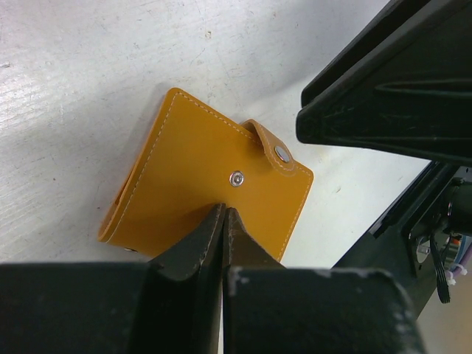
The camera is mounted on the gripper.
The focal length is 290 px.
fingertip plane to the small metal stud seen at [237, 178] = 1.7 centimeters
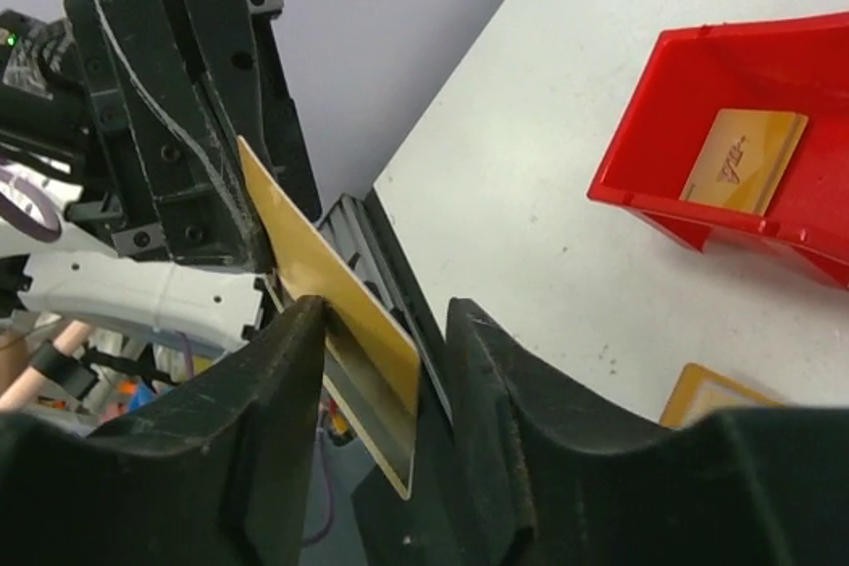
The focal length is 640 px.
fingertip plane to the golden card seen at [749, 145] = 21.6 centimeters
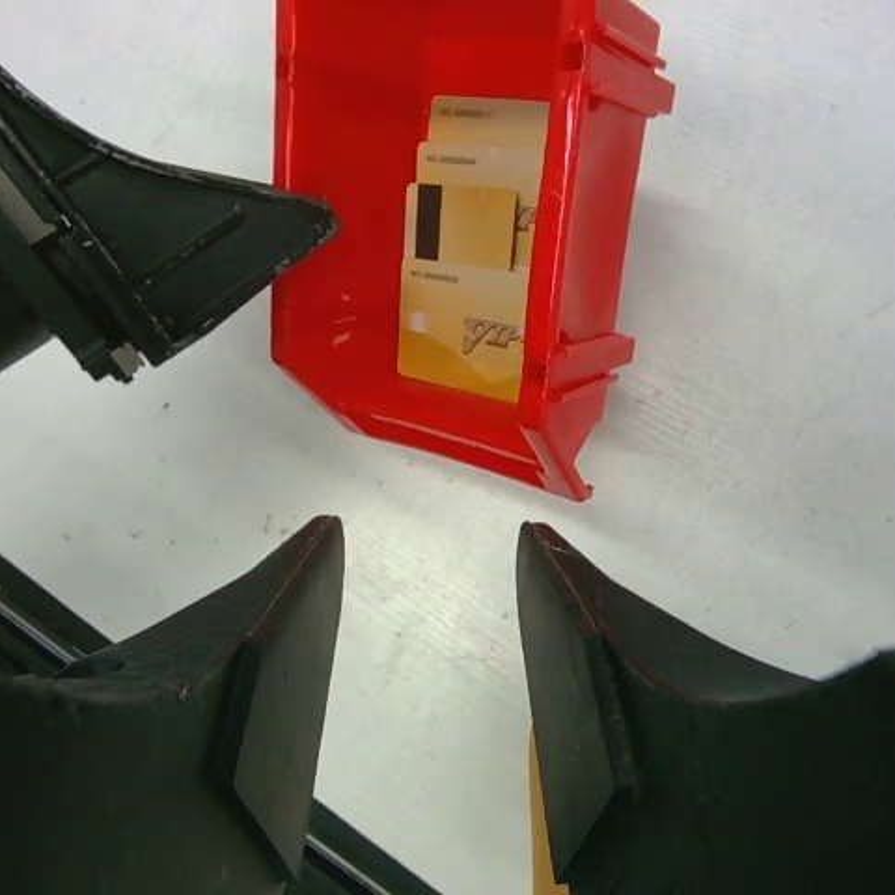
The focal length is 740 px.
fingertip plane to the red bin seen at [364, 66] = 20.8 centimeters
